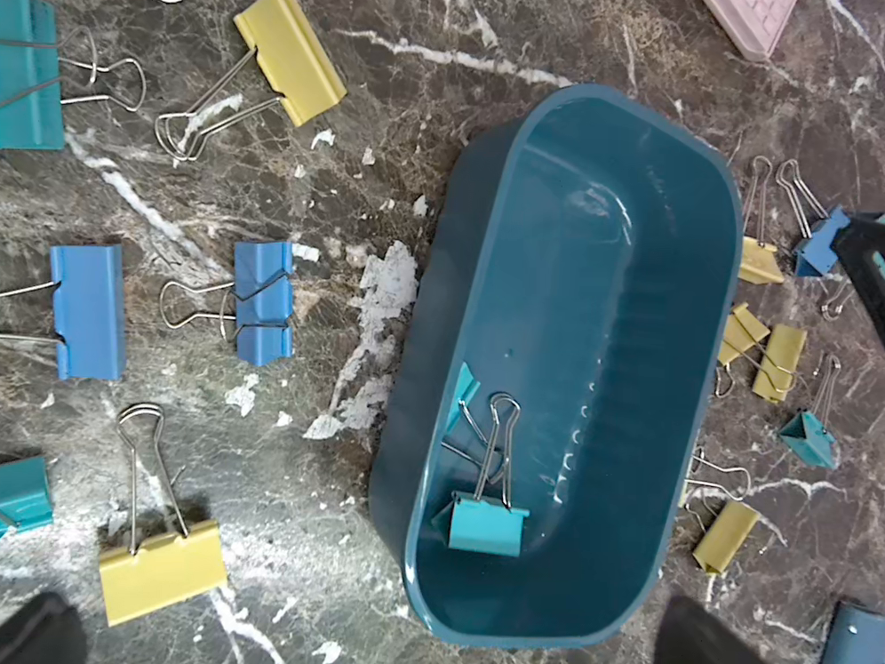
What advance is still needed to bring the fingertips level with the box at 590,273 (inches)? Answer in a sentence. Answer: Projected onto the approach axis, the distance from the fingertips to the box at 590,273 comes to 10.4 inches.
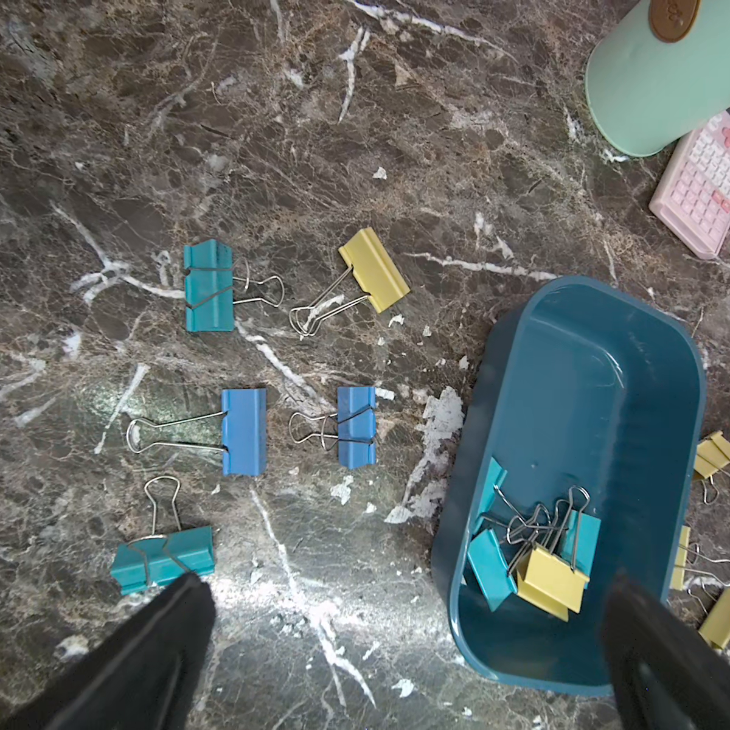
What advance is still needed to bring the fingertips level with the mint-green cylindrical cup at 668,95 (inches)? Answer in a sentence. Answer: Projected onto the approach axis, the distance from the fingertips to the mint-green cylindrical cup at 668,95 comes to 11.9 inches.
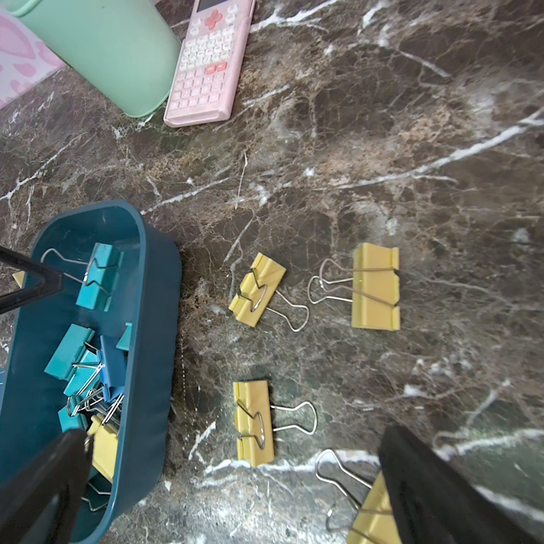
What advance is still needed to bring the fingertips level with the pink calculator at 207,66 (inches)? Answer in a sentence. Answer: Projected onto the approach axis, the distance from the fingertips to the pink calculator at 207,66 comes to 11.9 inches.
